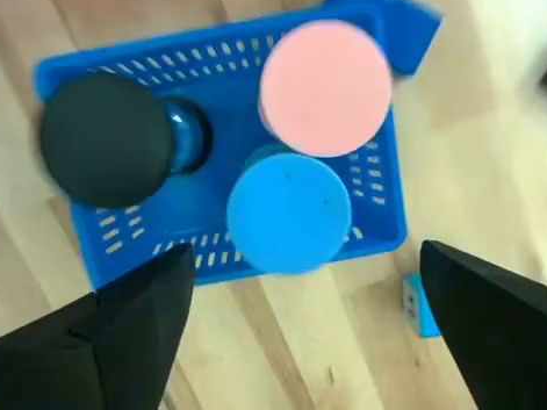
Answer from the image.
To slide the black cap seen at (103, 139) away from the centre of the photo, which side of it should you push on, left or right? Right.
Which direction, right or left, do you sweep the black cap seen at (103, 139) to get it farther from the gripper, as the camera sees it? Left.
